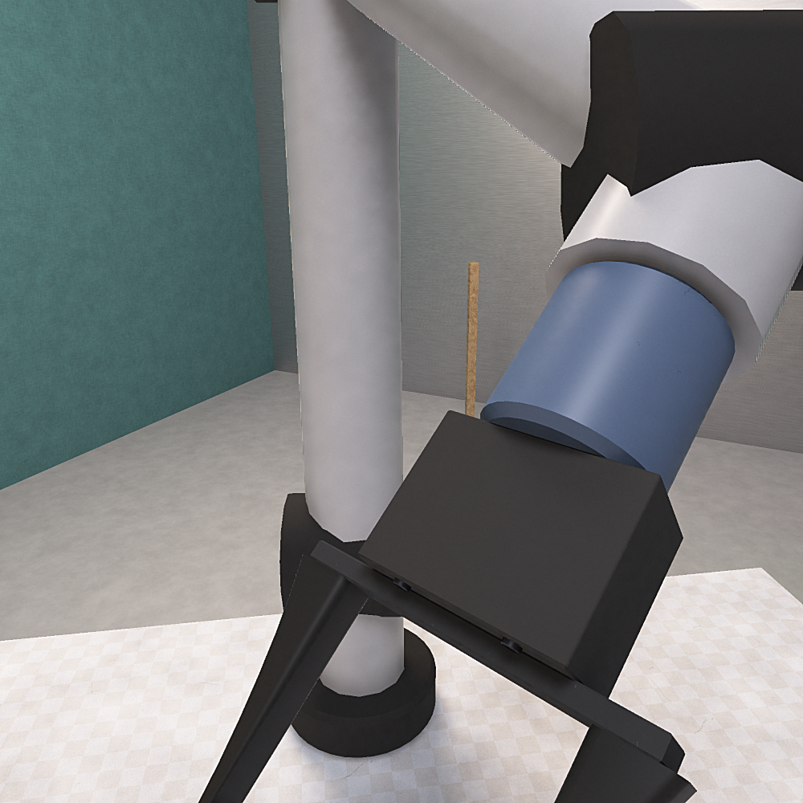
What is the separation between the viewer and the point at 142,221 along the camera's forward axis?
103.87 inches

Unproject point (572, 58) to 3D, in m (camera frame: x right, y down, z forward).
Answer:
(0.058, -0.117, 0.233)

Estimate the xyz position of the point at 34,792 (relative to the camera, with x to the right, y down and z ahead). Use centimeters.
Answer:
(-24.3, 25.8, 45.3)

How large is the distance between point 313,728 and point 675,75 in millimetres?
448

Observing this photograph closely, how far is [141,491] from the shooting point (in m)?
2.265

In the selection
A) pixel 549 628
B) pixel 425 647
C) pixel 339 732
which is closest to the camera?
pixel 549 628

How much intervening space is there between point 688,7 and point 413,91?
2758mm

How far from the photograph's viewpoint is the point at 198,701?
1.730 feet

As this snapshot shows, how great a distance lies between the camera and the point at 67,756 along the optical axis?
48.0cm

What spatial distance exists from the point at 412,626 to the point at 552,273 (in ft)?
1.521

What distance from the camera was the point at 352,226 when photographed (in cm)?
38.5

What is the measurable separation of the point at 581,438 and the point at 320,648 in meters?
0.092

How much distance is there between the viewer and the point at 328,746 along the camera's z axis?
1.552ft

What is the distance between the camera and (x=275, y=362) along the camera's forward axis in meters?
3.507

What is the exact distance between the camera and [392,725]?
0.470 meters

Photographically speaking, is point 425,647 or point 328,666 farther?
point 425,647

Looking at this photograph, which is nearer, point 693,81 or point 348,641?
point 693,81

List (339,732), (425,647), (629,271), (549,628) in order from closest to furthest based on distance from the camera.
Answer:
(549,628) < (629,271) < (339,732) < (425,647)

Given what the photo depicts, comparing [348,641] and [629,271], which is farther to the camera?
[348,641]

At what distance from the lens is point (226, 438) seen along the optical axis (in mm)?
2676

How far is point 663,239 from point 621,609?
94mm

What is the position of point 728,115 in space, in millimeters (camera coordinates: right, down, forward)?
(89, -78, 186)

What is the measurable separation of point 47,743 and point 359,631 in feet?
0.797
